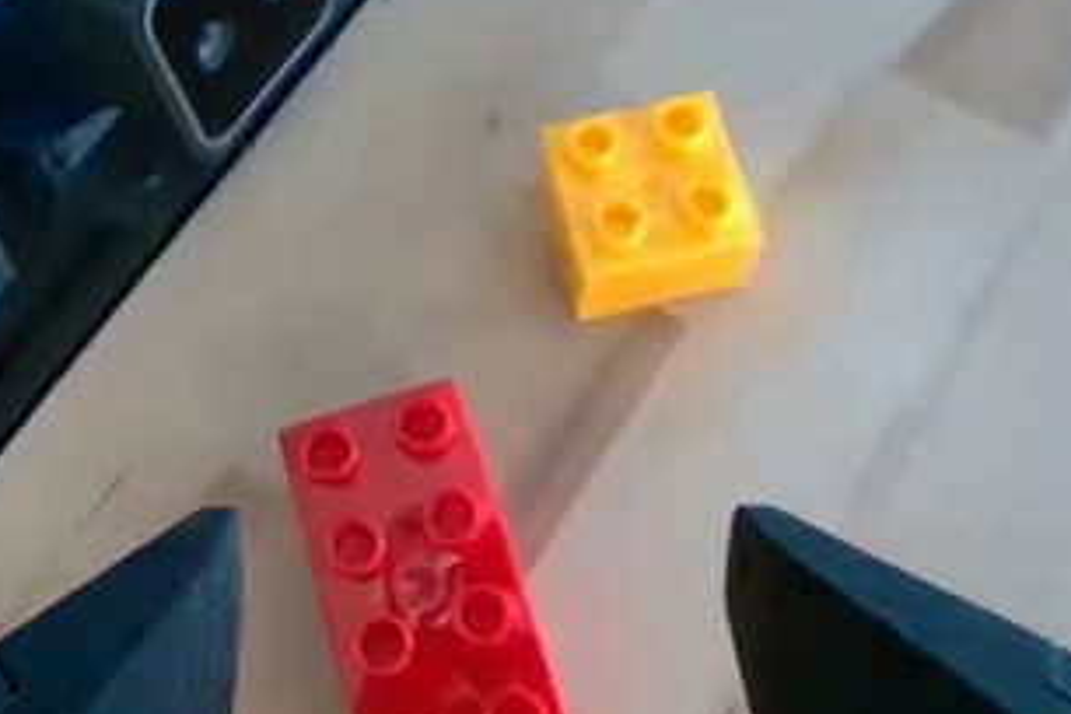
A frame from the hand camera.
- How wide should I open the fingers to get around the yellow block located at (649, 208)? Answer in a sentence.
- The width across the yellow block located at (649, 208) works out to 3.3 centimeters.
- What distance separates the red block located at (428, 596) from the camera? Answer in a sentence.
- The depth of the red block located at (428, 596) is 17.8 centimeters.
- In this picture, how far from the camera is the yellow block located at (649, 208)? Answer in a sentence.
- From the viewpoint of this photo, the yellow block located at (649, 208) is 19.9 centimeters away.
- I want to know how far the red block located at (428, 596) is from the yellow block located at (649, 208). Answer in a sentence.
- distance from the red block located at (428, 596) to the yellow block located at (649, 208) is roughly 7.7 centimeters
